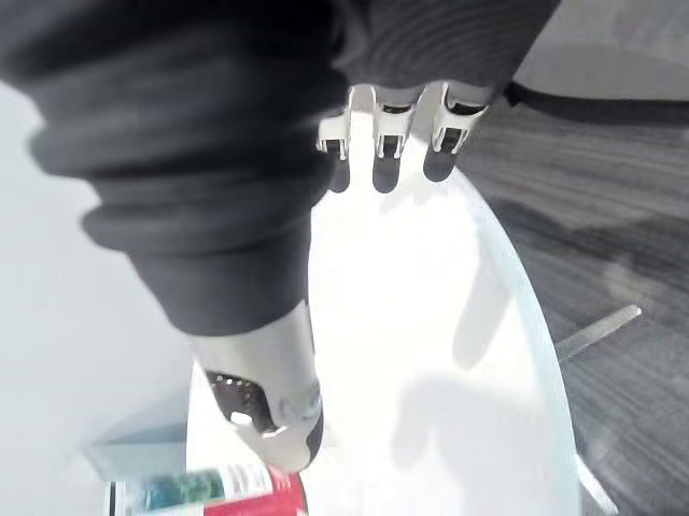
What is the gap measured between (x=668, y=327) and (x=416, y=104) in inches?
23.75

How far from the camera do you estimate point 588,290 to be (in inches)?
21.94

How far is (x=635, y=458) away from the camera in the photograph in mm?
462

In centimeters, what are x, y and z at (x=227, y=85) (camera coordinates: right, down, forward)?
(-1.4, -2.5, 4.3)

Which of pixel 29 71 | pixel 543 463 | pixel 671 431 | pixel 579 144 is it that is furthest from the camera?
pixel 579 144

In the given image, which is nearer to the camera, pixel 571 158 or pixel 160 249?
pixel 160 249

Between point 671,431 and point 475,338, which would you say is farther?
point 671,431

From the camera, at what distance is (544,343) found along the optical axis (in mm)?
110

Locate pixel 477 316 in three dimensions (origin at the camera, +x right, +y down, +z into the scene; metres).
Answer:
(0.062, 0.020, 0.143)

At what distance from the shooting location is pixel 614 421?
49.1 centimetres

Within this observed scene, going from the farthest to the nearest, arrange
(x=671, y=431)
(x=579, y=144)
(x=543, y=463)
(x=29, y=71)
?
1. (x=579, y=144)
2. (x=671, y=431)
3. (x=543, y=463)
4. (x=29, y=71)

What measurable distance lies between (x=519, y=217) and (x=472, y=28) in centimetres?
72.5

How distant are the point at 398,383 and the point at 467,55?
150 millimetres

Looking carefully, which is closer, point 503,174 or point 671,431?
point 671,431

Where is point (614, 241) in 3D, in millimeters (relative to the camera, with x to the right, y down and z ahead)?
(470, -49, 546)

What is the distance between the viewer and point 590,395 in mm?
521

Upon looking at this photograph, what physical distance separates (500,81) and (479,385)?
0.103 metres

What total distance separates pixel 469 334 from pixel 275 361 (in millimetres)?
99

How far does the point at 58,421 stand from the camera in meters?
0.709

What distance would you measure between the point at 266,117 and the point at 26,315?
0.791 m

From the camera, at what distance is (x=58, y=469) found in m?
0.750

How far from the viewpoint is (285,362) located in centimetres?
7.1

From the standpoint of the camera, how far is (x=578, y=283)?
572 mm
